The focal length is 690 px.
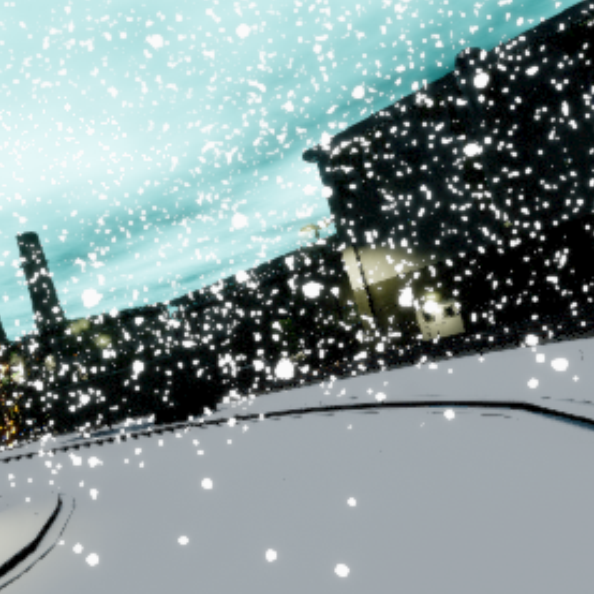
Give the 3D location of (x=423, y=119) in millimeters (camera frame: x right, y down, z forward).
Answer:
(7561, -11160, 48078)

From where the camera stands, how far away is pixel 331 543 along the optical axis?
1000 cm

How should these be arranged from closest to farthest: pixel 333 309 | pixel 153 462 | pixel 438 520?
1. pixel 438 520
2. pixel 153 462
3. pixel 333 309

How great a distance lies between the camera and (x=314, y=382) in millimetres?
39532

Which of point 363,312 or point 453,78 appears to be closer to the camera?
point 453,78

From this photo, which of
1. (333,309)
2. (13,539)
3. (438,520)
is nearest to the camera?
(438,520)

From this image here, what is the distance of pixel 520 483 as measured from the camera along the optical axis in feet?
36.1

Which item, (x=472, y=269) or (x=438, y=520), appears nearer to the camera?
(x=438, y=520)

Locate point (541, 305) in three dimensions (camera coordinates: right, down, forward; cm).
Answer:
(1406, 85, 4505)

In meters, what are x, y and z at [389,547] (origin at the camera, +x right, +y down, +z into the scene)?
(1.16, 3.38, 9.29)

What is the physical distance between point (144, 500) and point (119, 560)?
5316 mm

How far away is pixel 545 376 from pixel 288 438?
7.34 m

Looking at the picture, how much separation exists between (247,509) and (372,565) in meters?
5.00

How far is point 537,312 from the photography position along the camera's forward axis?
45240 mm

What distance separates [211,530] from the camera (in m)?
12.3

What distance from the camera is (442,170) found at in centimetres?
4769

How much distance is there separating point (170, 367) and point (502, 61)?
26.4 meters

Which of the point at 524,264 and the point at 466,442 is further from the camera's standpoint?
the point at 524,264

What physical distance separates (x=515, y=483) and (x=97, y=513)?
10.4 m

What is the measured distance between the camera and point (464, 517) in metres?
9.89

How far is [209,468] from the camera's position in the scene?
64.0 feet

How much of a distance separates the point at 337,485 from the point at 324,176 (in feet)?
134

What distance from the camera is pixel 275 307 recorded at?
196 ft
